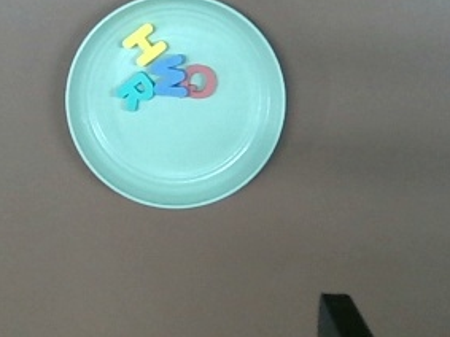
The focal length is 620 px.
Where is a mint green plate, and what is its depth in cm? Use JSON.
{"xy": [177, 151], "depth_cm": 58.9}
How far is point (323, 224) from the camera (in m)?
0.606
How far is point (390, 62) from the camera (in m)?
0.578
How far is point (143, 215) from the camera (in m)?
0.607
